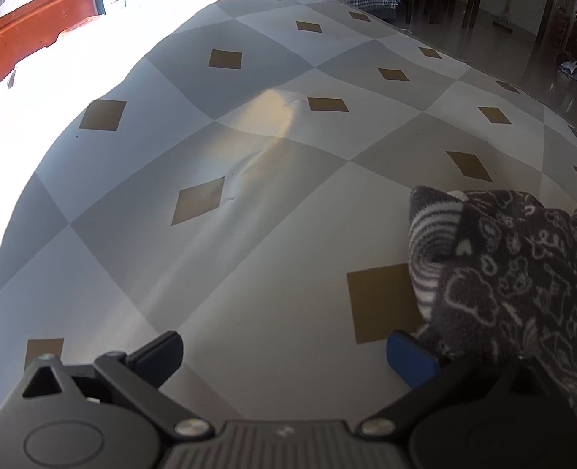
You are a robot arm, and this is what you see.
closest between the surface at column 348, row 443 and the bare cloth at column 235, row 223 ... the surface at column 348, row 443
viewer distance to the surface at column 253, row 404 ... 13.1 cm
the bare cloth at column 235, row 223–the surface at column 253, row 404 distance ... 12.3 cm
camera range to the surface at column 394, row 94 ... 38.1 cm
the surface at column 255, row 204 z-depth ... 22.4 cm
camera range to the surface at column 43, row 146 ... 24.0 cm
depth reading for the surface at column 169, row 237 ... 22.7 cm
